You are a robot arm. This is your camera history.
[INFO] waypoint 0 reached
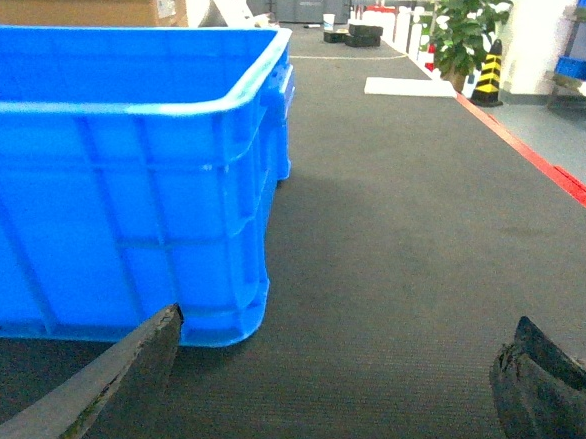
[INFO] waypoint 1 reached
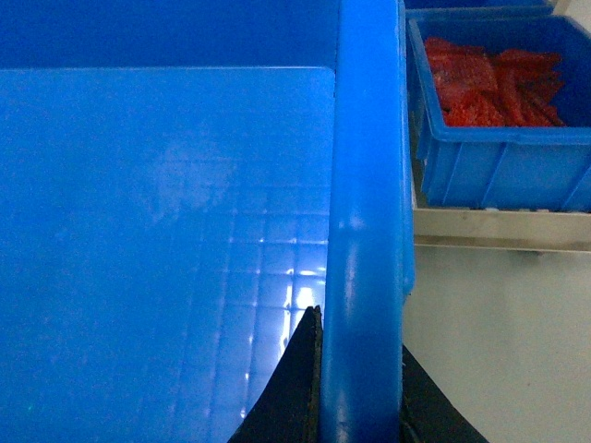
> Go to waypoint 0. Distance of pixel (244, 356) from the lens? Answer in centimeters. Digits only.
27.4
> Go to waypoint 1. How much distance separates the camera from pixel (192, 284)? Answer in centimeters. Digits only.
23.2
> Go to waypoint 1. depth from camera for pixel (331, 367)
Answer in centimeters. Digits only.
6.7
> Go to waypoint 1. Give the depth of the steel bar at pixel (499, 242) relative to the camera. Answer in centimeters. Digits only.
73.8
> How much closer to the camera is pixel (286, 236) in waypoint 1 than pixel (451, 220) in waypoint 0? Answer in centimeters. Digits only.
17.9
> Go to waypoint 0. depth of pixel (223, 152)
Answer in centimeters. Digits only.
20.4
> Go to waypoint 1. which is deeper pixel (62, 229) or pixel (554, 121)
pixel (554, 121)
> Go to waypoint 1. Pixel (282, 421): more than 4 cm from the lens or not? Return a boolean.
true
